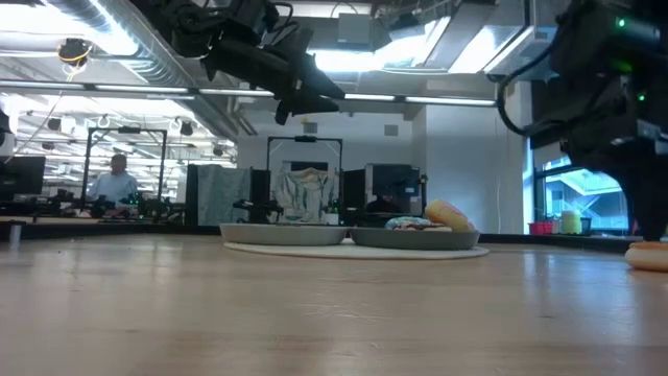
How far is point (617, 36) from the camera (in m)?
0.302
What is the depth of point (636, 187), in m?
0.315
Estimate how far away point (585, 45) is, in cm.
31.2
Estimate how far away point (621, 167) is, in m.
0.319
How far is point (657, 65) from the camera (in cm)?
32.2
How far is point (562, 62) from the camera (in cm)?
33.5
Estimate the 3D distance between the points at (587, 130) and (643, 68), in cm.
9.9
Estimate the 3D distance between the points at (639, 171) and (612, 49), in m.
0.115
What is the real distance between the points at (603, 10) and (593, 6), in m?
0.015
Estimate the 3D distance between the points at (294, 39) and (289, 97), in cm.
12.2
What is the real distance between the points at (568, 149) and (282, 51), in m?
0.407
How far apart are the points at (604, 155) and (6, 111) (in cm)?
71.0
